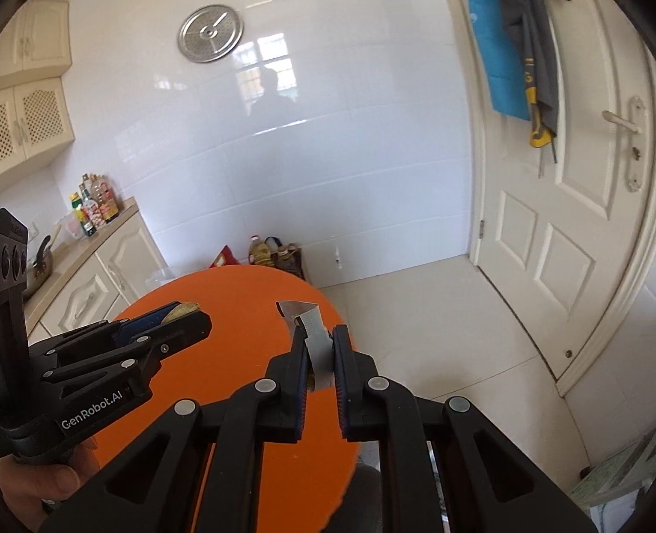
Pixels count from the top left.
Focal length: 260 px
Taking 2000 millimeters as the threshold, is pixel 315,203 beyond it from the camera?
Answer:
no
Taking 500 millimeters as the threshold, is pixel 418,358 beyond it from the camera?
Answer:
yes
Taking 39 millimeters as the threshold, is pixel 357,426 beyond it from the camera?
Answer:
yes
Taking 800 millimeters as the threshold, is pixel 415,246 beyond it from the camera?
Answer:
yes
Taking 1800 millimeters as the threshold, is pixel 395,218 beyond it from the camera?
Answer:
no
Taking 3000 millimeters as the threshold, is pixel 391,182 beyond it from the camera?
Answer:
no
